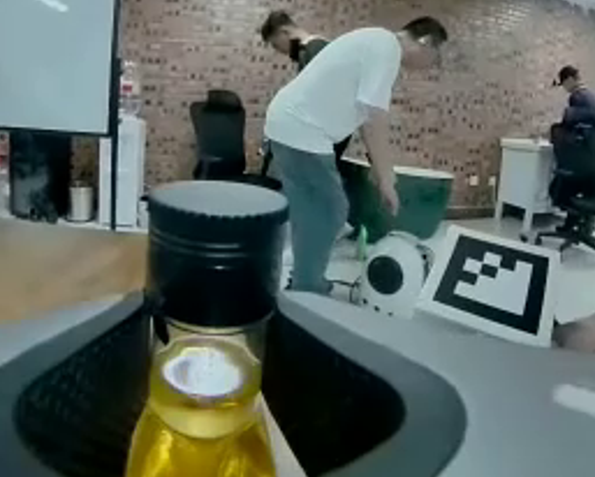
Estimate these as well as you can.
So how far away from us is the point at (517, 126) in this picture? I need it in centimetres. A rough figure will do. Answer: 370 centimetres from the camera.
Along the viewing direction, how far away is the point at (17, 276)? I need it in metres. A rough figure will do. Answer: 0.36 metres or so.
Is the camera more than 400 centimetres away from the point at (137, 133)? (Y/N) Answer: N
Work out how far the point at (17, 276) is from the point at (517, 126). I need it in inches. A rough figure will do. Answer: Just about 179 inches.
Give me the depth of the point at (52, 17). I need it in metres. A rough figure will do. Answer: Its depth is about 0.96 metres.
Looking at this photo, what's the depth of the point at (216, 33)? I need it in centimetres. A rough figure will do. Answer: The camera is 253 centimetres from the point at (216, 33).
